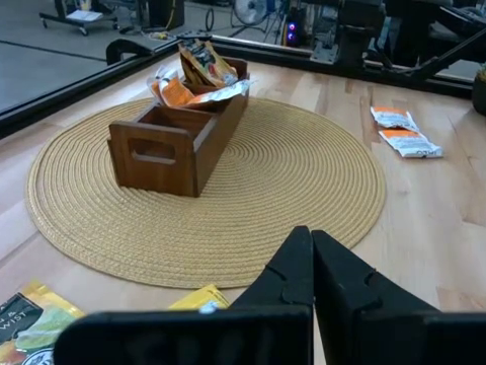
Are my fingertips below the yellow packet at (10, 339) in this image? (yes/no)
No.

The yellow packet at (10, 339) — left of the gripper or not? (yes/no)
Yes

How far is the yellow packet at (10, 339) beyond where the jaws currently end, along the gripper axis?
About 4.7cm.

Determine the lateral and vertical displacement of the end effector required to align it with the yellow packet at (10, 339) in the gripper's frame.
Left 16.6cm and down 9.0cm.

